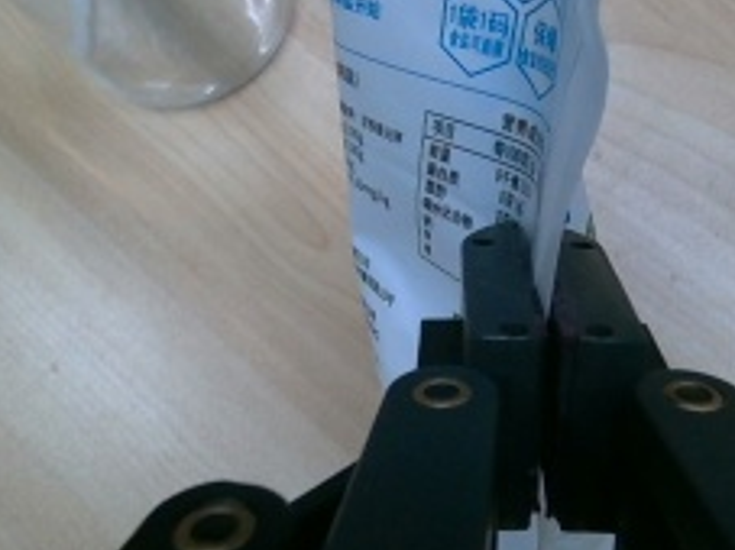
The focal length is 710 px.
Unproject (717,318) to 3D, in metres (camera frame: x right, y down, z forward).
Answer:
(0.107, 0.014, 0.204)

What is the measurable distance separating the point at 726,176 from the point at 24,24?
24.6 cm

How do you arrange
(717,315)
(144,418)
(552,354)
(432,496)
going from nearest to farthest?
(432,496) → (552,354) → (717,315) → (144,418)

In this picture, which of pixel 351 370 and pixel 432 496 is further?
pixel 351 370

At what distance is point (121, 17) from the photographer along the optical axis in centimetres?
21.0

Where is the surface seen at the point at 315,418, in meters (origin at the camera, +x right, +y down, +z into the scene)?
(-0.014, 0.043, 0.216)

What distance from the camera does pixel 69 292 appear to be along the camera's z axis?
237 millimetres

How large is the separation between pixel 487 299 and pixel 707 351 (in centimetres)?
14.5

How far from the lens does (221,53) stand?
0.791ft

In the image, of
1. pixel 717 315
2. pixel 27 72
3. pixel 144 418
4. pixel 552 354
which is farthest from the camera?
pixel 27 72

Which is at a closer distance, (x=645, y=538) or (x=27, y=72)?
(x=645, y=538)

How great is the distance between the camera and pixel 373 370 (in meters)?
0.217

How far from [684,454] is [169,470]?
0.185 metres

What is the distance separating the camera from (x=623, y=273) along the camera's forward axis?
0.692ft

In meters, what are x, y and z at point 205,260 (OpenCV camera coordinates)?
(-0.050, -0.005, 0.233)

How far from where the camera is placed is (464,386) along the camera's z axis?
0.242 feet

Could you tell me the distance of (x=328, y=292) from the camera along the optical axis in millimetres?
224

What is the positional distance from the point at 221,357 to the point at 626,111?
0.152 metres

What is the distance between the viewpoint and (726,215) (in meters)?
0.210

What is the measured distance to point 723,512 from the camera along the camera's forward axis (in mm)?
53

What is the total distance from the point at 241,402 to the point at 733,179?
0.558 feet

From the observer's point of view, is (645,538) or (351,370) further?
(351,370)

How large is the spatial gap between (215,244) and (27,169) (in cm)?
7.0
